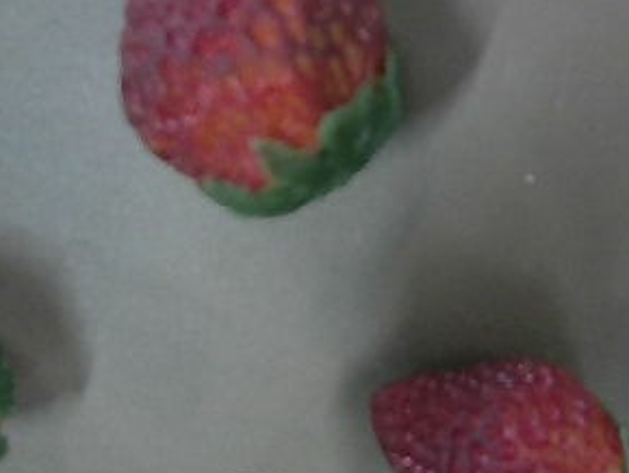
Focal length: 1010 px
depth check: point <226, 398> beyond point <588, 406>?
Yep.
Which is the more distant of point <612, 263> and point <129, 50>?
point <612, 263>
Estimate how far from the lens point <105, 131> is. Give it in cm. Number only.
14.8
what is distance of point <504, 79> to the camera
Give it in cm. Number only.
13.1
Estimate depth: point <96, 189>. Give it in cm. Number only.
15.3
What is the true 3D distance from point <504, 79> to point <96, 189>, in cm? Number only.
6.2
